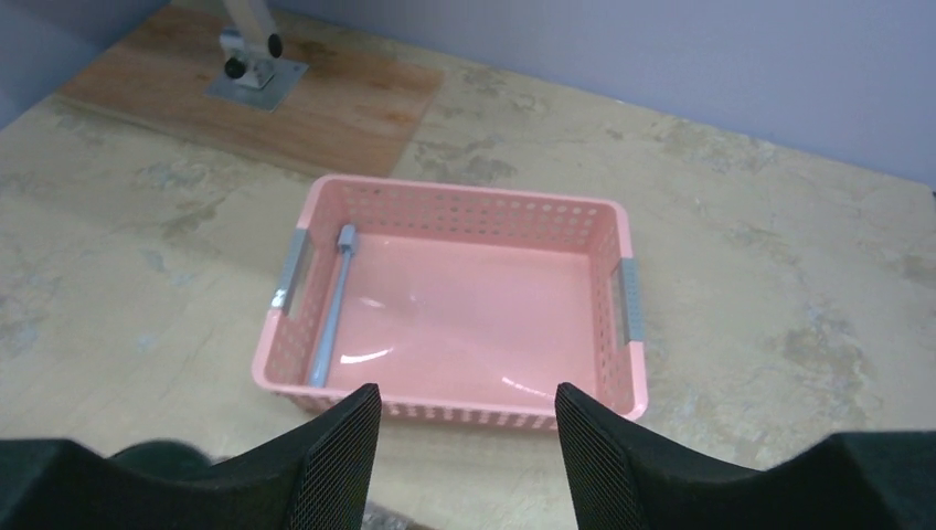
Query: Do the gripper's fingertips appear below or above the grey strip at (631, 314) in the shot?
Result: below
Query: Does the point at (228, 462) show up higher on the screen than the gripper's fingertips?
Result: no
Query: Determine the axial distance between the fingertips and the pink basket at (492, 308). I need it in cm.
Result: 24.7
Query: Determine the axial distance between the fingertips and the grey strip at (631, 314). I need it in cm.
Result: 18.1
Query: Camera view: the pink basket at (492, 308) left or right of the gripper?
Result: right
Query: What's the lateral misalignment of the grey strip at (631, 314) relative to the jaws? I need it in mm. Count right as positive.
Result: 132
